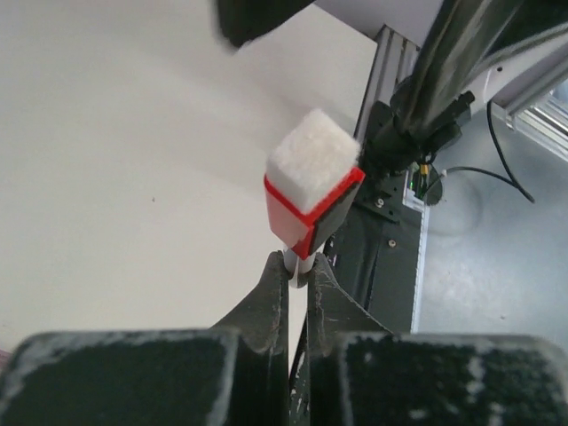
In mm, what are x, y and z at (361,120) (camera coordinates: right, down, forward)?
(115, -137, 556)

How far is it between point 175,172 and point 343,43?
1.258 feet

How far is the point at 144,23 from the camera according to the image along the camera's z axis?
0.48 m

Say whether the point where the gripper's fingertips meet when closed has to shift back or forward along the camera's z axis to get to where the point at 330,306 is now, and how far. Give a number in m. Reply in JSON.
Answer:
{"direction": "back", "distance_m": 0.060}

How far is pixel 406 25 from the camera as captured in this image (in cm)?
68.1

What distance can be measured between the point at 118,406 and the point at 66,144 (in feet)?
1.33

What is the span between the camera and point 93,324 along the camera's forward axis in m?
0.32

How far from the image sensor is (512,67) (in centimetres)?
36.9

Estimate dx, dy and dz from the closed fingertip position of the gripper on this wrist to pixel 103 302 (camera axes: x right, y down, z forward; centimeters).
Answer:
(-15.8, 5.7, 17.9)

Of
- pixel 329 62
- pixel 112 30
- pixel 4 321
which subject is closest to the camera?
pixel 4 321

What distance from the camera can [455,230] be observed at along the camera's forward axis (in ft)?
1.73

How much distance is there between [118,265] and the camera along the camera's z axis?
0.35m

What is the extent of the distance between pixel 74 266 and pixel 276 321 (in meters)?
0.31

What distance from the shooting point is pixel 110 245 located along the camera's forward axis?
35.1 cm

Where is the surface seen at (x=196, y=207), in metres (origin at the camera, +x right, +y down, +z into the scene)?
(-0.089, -0.006, 0.398)

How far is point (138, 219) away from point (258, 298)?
0.30 meters

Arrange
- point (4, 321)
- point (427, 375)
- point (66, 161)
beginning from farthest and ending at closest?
point (66, 161) → point (4, 321) → point (427, 375)

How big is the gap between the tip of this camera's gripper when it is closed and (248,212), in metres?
0.27

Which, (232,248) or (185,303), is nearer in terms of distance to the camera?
(185,303)

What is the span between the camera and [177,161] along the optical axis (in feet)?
1.35

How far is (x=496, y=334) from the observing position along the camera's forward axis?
465 mm

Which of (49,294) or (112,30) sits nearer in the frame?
(49,294)

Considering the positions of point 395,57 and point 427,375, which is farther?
point 395,57

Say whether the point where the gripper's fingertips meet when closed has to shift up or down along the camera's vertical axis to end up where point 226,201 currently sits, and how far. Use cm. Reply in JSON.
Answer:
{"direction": "up", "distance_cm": 3.1}

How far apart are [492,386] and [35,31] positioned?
0.52 metres

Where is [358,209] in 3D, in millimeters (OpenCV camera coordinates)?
(93, -5, 474)

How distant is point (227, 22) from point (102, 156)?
1.137 ft
